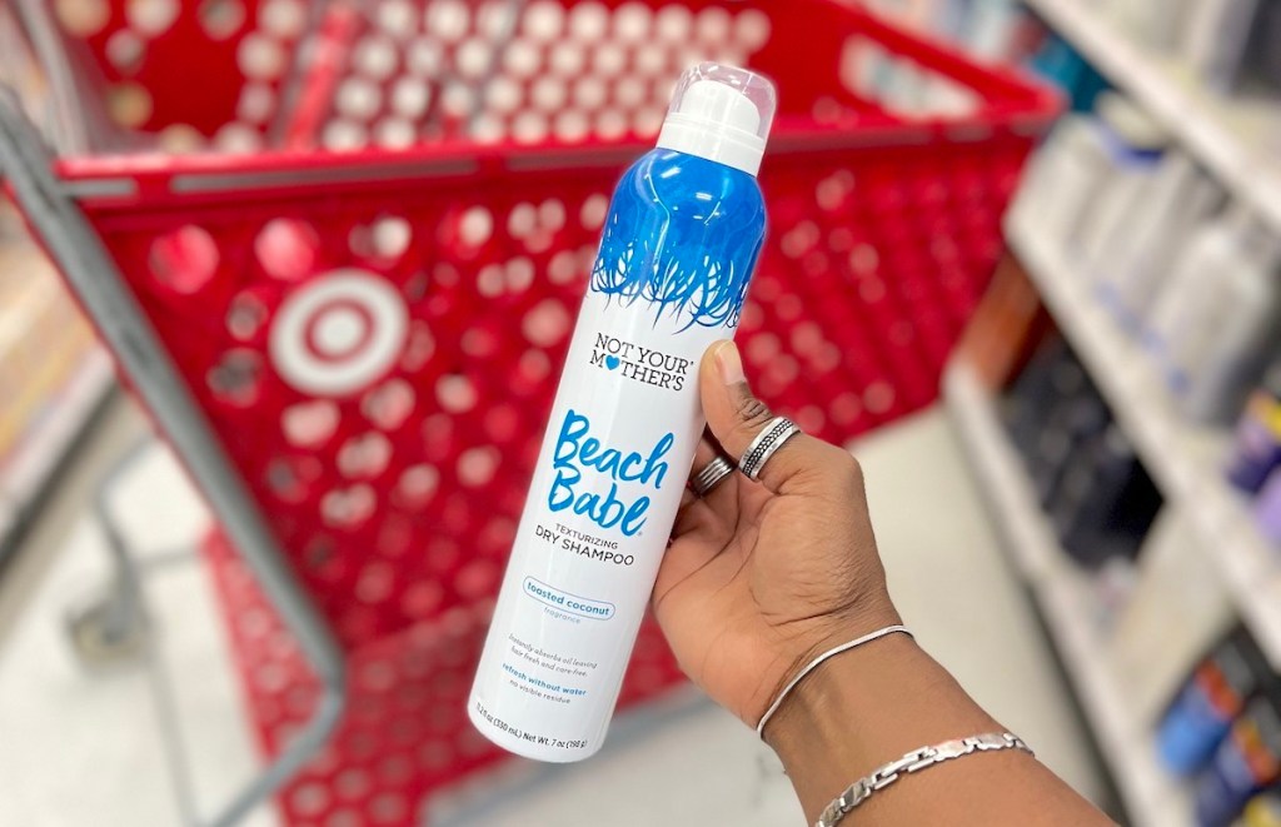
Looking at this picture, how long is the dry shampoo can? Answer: around 0.240 m
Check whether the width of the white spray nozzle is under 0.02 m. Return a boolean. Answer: False
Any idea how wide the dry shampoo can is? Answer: About 0.048 m across.
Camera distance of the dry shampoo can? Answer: Estimated at 0.406 m.
